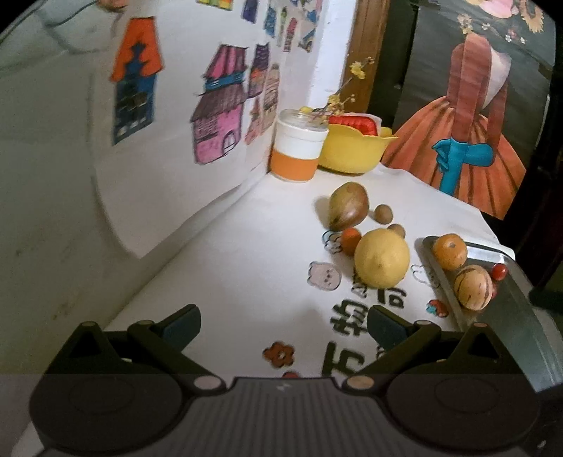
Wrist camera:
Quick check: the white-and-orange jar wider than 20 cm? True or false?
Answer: false
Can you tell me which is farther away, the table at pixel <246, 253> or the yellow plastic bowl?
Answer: the yellow plastic bowl
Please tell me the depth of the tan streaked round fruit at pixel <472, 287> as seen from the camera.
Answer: 22.3 cm
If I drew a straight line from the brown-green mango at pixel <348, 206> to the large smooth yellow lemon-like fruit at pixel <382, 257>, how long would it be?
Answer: 10.4 cm
